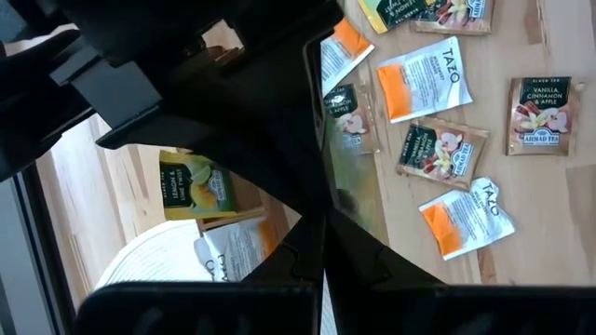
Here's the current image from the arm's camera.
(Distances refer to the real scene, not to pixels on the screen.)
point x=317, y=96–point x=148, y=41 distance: 5.4 centimeters
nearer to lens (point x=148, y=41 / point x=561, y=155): point x=148, y=41
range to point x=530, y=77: 29.1 centimeters
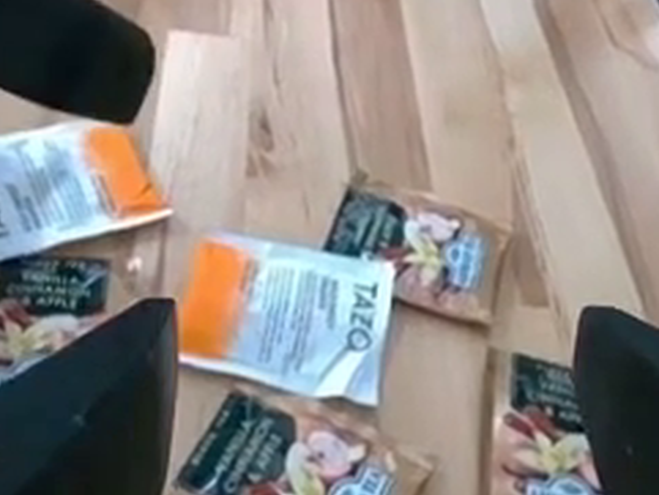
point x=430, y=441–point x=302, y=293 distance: 7.6 centimeters
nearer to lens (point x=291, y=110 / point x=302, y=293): point x=302, y=293
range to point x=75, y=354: 8.8 centimeters
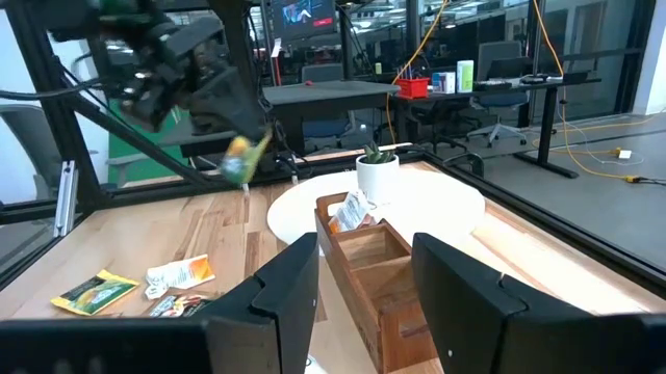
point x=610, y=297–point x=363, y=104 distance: 86.6 centimeters
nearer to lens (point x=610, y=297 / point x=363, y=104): point x=610, y=297
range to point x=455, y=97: 238.5 centimeters
